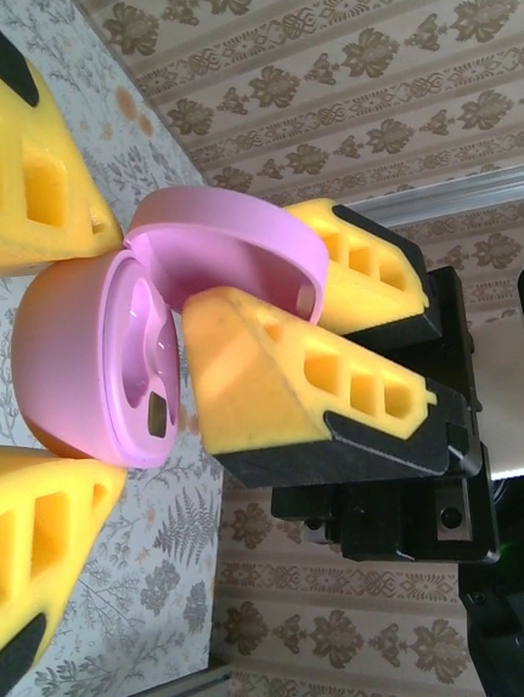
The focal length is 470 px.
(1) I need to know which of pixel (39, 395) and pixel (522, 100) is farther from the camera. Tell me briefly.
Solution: The farther one is pixel (522, 100).
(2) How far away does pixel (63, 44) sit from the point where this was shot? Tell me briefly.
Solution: 511 mm, roughly.
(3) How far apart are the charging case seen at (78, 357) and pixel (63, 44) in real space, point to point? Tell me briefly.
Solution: I get 583 mm.
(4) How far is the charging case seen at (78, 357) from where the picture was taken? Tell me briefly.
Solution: That's 70 mm.
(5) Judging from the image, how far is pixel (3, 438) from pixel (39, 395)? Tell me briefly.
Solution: I get 370 mm.
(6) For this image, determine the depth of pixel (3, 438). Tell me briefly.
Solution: Close to 390 mm.
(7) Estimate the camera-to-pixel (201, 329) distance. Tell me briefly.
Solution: 103 mm from the camera.
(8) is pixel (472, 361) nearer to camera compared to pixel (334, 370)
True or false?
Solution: false
